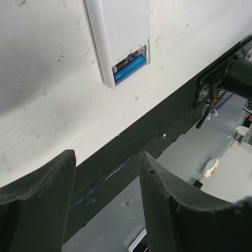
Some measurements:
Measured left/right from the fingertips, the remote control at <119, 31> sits 0.3 in right.
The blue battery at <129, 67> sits 4.0 in from the gripper's fingertips.
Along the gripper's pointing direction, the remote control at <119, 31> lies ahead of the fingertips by 3.6 in.
